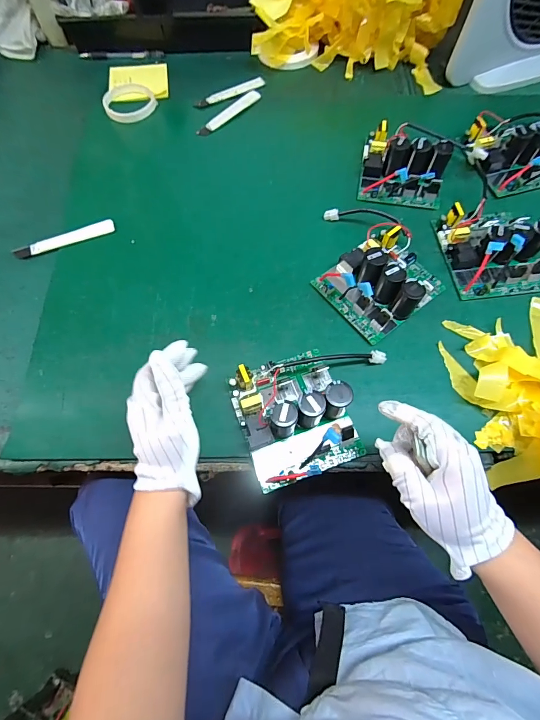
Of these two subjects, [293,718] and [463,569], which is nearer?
[463,569]

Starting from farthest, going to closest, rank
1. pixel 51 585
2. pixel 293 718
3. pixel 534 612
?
pixel 51 585 > pixel 293 718 > pixel 534 612

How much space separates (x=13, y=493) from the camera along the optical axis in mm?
1036

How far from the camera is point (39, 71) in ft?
2.25

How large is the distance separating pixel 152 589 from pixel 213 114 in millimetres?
703

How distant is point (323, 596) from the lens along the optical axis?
46.4 centimetres

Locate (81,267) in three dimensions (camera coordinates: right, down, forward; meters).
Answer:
(-0.265, -0.130, 0.500)

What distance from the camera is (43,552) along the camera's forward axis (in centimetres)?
102.1

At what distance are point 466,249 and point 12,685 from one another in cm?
140.4

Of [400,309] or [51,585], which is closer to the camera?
[400,309]

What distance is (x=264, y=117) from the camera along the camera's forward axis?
0.62 meters

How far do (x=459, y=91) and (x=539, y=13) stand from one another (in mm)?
139

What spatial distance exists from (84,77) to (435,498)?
890 millimetres

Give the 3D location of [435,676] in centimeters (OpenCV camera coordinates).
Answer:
(12.6, 24.1, 27.2)

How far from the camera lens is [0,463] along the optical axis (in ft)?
1.32

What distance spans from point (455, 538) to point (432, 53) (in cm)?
81.3

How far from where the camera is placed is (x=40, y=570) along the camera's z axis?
39.57 inches

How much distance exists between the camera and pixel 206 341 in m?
0.45

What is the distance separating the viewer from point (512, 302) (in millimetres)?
477

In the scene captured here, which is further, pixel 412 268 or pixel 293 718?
pixel 412 268

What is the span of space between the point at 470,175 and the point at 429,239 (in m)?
0.16

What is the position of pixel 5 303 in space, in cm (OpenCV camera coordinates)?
(-35.5, -7.6, 47.9)

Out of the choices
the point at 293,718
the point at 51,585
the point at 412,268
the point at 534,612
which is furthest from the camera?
the point at 51,585
